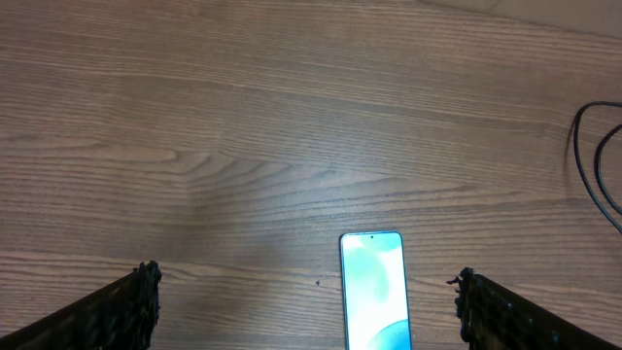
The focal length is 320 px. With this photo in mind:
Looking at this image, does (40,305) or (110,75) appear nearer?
(40,305)

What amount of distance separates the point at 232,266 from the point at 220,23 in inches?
11.67

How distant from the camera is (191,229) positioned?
1.150 feet

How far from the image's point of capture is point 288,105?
0.391m

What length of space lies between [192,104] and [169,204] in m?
0.120

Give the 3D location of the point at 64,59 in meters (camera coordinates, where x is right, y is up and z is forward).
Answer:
(-0.284, 0.134, 0.360)

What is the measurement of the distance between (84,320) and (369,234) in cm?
32.9

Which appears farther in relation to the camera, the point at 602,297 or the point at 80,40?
the point at 602,297

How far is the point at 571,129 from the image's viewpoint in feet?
1.468

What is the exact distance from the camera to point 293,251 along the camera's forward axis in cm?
36.4

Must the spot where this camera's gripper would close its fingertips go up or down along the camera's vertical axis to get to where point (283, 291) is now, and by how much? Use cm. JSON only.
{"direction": "down", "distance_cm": 9.6}

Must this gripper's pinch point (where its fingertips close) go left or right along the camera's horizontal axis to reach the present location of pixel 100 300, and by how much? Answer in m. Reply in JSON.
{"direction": "left", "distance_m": 0.048}

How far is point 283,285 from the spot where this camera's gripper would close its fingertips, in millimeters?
278

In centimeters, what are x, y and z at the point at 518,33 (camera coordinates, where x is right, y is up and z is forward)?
(30.4, 20.9, 45.9)

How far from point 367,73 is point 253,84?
0.149 m

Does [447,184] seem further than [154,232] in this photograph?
Yes

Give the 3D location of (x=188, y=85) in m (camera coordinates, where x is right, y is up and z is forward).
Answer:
(-0.148, 0.108, 0.376)

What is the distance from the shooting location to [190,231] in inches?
13.78

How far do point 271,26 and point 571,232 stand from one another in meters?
0.484

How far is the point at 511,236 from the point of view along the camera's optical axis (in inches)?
16.05

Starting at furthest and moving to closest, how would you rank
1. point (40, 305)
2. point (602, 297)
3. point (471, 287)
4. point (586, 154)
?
point (586, 154)
point (602, 297)
point (40, 305)
point (471, 287)

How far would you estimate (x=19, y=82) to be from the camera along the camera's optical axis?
0.348 m

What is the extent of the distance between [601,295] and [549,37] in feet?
1.211

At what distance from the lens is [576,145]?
0.435 meters

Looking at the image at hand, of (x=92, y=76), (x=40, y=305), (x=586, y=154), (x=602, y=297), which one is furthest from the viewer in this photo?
(x=586, y=154)

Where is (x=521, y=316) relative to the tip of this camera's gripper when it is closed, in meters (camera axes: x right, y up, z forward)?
(0.048, 0.002, -0.026)

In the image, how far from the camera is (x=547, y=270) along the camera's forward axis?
0.408m
